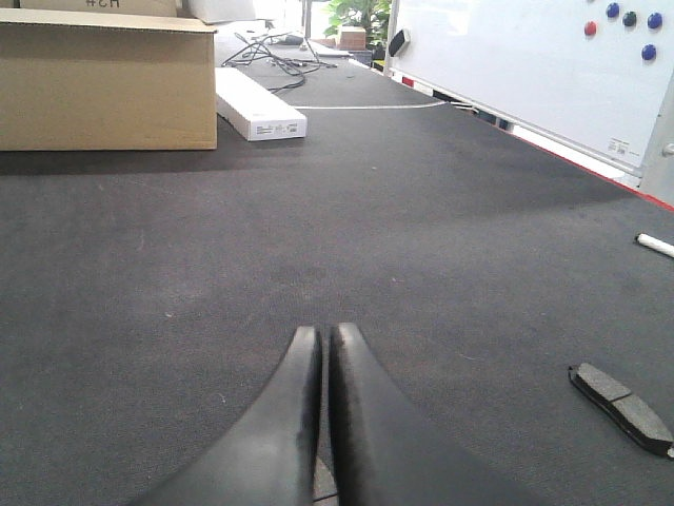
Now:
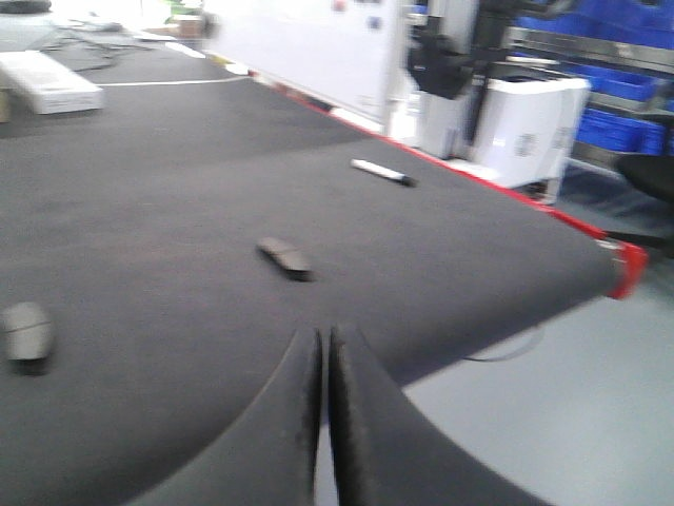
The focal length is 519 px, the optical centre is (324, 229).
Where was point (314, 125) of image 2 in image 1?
[552, 173]
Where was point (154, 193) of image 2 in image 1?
[399, 263]
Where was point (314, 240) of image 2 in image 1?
[645, 373]
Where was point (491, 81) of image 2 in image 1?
out of view
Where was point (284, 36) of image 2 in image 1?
[503, 60]
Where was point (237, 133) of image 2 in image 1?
[463, 178]
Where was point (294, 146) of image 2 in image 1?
[540, 202]
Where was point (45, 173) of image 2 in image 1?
[271, 222]
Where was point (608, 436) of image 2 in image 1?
out of view
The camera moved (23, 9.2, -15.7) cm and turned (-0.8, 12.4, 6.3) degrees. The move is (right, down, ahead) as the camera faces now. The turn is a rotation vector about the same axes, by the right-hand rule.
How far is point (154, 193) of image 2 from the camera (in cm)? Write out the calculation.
Match in image 1: (399, 263)
Lens distortion: small
With the camera's turn undone = (399, 263) rotated by (0.8, -12.4, -6.3) degrees = (289, 253)
Disparity in x = 289 - 154 = 135 px
Pixels from centre = 289 - 324 = -35 px
Depth = (focal length × move right - pixels from centre × move ahead) / disparity = (519 × 23 - (-35) × (-15.7)) / 135 = (11937 - 549.5) / 135 = 11387.5 / 135 = 84.4 cm
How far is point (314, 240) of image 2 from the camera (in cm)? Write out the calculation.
Match in image 1: (645, 373)
Lens distortion: small
With the camera's turn undone = (645, 373) rotated by (0.8, -12.4, -6.3) degrees = (517, 325)
Disparity in x = 517 - 314 = 203 px
Pixels from centre = 517 - 324 = 193 px
Depth = (focal length × move right - pixels from centre × move ahead) / disparity = (519 × 23 - 193 × (-15.7)) / 203 = (11937 - (-3030.1)) / 203 = 14967.1 / 203 = 73.7 cm
